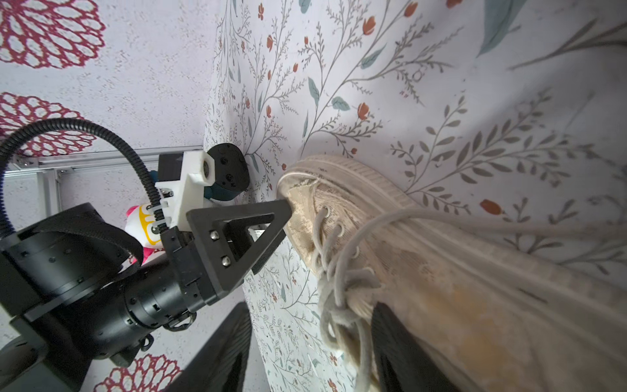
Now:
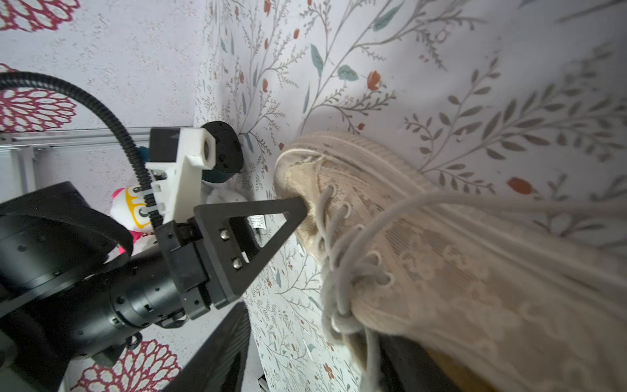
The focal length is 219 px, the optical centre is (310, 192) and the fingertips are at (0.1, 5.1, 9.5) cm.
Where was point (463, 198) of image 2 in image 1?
[441, 216]
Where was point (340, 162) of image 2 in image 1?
[333, 185]
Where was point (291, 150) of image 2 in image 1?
[290, 173]
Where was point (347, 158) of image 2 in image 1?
[339, 181]
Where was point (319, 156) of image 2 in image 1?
[314, 179]
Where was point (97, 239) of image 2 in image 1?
[113, 250]
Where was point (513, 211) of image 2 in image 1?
[486, 230]
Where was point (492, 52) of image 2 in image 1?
[460, 91]
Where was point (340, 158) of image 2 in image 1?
[333, 182]
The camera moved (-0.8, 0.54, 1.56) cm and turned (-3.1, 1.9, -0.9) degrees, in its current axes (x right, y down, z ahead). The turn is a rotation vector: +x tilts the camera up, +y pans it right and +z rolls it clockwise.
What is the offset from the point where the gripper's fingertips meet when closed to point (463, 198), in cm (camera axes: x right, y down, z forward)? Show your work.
Same point in image 1: (441, 216)
Lens distortion: small
Without the rotation = (441, 216) rotated by (3.1, -1.9, 0.9) degrees = (430, 206)
Shift in x = 430 − 463 = -33 px
Pixels from centre = 430 − 310 = 120 px
Depth = (focal length × move right − pixels from centre × move ahead) ÷ shift = (219 × (-0.8) − 120 × 1.56) ÷ (-33) = (-175.2 − 187.2) ÷ (-33) = -362.4 ÷ (-33) = 11.0 cm
Right of the camera = (x − centre x) × depth ÷ focal length = (463 − 310) × 11.0 ÷ 219 = 7.7 cm
Down from the camera = (y − centre y) × depth ÷ focal length = (198 − 192) × 11.0 ÷ 219 = 0.3 cm
From the fingertips = (right, down, depth) − fingertips = (7.7, 0.3, 11.0) − (0.1, 5.1, 9.5) = (7.6, -4.8, 1.5) cm
Would closing now pinch that exact spot? no
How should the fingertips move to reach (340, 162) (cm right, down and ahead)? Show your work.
Same point in image 1: (333, 185)
Lens distortion: small
Without the rotation = (333, 185) rotated by (3.1, -1.9, 0.9) degrees = (326, 173)
Shift in x = 326 − 340 = -14 px
Pixels from centre = 326 − 310 = 16 px
Depth = (focal length × move right − pixels from centre × move ahead) ÷ shift = (219 × (-0.8) − 16 × 1.56) ÷ (-14) = (-175.2 − 24.96) ÷ (-14) = -200.16 ÷ (-14) = 14.3 cm
Right of the camera ≈ 2.0 cm
Down from the camera ≈ -1.8 cm
From the fingertips = (right, down, depth) − fingertips = (2.0, -1.8, 14.3) − (0.1, 5.1, 9.5) = (1.9, -6.9, 4.8) cm
Would closing now pinch that exact spot? no
